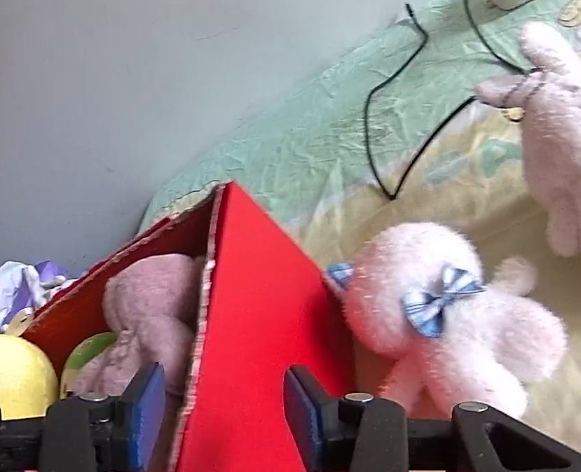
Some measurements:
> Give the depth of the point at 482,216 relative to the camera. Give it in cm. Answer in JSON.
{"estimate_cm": 32.9}
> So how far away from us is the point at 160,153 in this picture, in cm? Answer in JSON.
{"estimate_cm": 75.1}
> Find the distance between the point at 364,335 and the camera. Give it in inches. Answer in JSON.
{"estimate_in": 10.2}
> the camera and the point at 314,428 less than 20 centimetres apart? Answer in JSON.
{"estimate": true}
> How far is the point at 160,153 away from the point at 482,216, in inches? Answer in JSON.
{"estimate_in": 21.2}
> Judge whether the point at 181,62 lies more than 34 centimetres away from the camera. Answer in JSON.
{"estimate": true}
